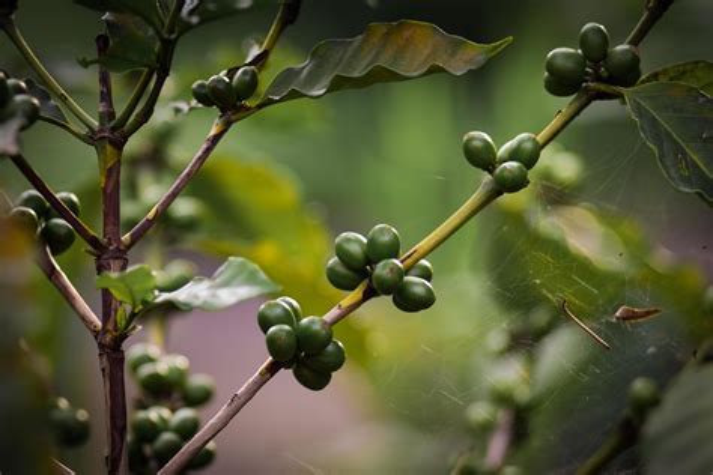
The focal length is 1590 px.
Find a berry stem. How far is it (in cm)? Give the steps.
Location: (179, 182)
Edges: (127, 248), (229, 121)
Size in the image = sqrt((229 - 127)**2 + (248 - 121)**2) = 163 px
Actual size ~ 6.1 cm
Depth = focal length * actual size / size in the image = 1590 * 6.1 / 163 = 59.5 cm
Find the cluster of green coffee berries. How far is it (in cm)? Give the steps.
Location: (381, 268)
Edges: (334, 245), (435, 295)
Size in the image = sqrt((435 - 334)**2 + (295 - 245)**2) = 113 px
Actual size ~ 4.2 cm
Depth = focal length * actual size / size in the image = 1590 * 4.2 / 113 = 59.1 cm
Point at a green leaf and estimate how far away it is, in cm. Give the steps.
Location: (378, 60)
Edges: (270, 84), (510, 39)
Size in the image = sqrt((510 - 270)**2 + (84 - 39)**2) = 244 px
Actual size ~ 9.1 cm
Depth = focal length * actual size / size in the image = 1590 * 9.1 / 244 = 59.3 cm
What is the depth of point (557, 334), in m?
0.713
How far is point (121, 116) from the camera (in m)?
0.579
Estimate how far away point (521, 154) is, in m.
0.606
